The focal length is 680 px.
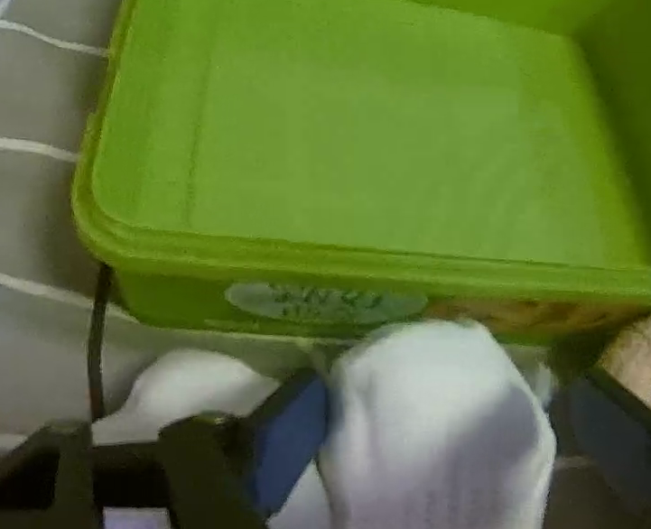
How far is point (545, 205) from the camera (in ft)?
0.943

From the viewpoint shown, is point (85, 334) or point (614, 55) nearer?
point (85, 334)

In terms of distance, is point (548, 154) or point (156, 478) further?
point (548, 154)

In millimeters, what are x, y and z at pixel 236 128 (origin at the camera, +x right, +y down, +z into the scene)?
(-37, -54, 268)

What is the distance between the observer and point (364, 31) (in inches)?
12.45

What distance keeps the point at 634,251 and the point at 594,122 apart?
0.079 meters

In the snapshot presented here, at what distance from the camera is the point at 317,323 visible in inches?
8.41

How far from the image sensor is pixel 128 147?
21.1cm

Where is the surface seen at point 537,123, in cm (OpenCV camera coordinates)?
(10.3, -7.0, 31.4)

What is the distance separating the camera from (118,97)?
0.608ft

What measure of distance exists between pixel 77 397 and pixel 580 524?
0.177 metres

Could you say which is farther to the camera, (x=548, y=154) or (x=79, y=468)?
(x=548, y=154)

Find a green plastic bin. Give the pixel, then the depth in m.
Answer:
(411, 113), 0.295 m

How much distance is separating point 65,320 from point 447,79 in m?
0.207

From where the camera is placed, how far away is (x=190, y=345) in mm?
214

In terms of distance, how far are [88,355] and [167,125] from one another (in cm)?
9.9

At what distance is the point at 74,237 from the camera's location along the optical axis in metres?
0.226

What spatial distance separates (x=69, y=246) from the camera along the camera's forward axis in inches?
8.81

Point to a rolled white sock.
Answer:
[438,440]
